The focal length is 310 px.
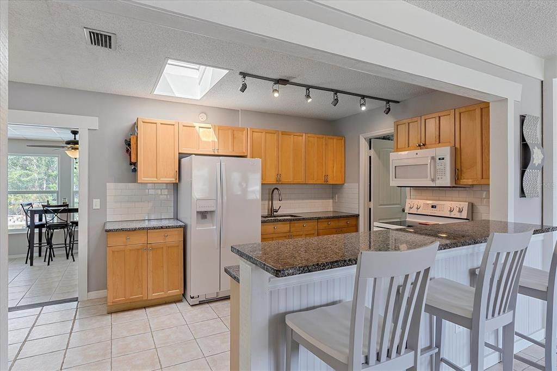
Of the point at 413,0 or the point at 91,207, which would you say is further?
the point at 91,207

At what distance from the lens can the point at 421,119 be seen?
357cm

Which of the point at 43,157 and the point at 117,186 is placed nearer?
the point at 117,186

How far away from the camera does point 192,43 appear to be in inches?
94.2

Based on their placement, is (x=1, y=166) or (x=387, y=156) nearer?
(x=1, y=166)

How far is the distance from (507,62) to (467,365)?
93.4 inches

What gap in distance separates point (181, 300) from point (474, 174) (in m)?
3.46

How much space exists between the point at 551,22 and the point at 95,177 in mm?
4483

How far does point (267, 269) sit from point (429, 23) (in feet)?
6.41

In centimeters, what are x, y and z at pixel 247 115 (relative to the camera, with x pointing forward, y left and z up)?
(452, 46, 102)

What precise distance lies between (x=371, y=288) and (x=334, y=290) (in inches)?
9.3

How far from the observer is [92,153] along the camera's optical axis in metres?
3.66

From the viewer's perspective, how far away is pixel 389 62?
2.02 meters

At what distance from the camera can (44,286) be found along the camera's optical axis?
4.11 meters

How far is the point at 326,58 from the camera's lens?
6.19 feet

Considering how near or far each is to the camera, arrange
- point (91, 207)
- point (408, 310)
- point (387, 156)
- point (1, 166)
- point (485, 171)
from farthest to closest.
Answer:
1. point (387, 156)
2. point (91, 207)
3. point (485, 171)
4. point (408, 310)
5. point (1, 166)

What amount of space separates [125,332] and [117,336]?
0.09 m

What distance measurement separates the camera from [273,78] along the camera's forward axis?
316 centimetres

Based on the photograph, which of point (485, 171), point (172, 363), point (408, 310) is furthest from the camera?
point (485, 171)

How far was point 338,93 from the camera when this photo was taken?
366cm

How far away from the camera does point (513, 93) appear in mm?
2652

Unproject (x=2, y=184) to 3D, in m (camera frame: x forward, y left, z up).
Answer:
(0.87, 0.78, 0.00)

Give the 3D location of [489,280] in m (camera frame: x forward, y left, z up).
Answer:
(1.42, -0.97, -0.44)
